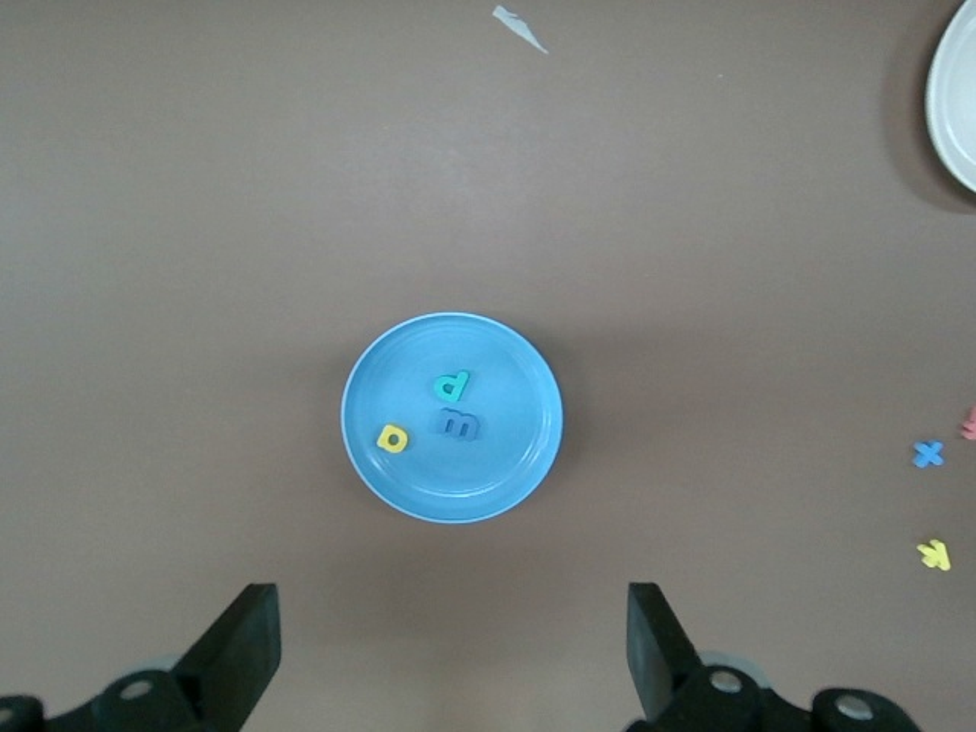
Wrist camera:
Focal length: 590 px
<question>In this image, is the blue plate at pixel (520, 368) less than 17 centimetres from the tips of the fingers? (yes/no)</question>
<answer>No.</answer>
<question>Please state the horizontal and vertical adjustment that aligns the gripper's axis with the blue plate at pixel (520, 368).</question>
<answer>3.5 centimetres right, 3.3 centimetres up.</answer>
